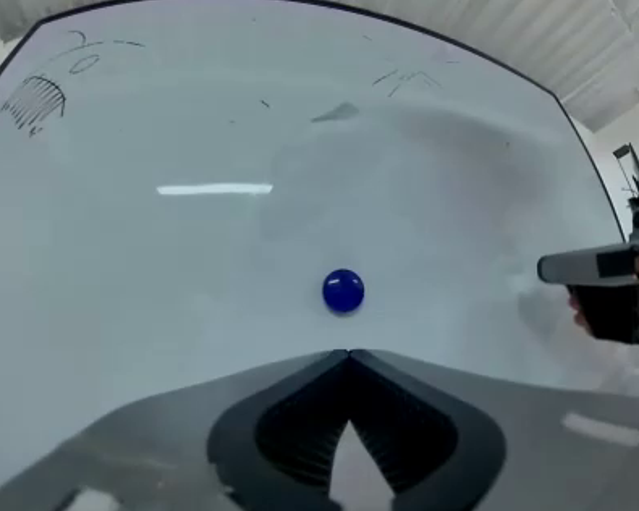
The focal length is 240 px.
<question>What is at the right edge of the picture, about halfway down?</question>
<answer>It is a grey and black device that seems to be held in someone's hand.</answer>
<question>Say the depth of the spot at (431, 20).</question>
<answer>~341 mm</answer>
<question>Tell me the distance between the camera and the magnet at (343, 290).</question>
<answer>~164 mm</answer>
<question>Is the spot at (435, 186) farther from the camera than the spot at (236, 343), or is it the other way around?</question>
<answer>The spot at (435, 186)</answer>
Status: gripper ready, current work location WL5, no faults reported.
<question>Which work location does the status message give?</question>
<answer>WL5</answer>
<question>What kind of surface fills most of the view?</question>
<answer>A glossy white board</answer>
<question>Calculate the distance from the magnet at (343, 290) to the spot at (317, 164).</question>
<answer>~103 mm</answer>
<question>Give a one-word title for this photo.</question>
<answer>Whiteboard</answer>
